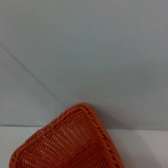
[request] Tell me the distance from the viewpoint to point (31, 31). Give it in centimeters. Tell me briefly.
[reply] Depth: 32 cm.
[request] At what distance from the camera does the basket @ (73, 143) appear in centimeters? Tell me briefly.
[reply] Somewhere near 49 cm.
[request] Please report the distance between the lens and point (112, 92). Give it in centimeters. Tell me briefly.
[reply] The camera is 39 cm from point (112, 92).
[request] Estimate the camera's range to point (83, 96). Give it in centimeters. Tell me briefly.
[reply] 43 cm from the camera.
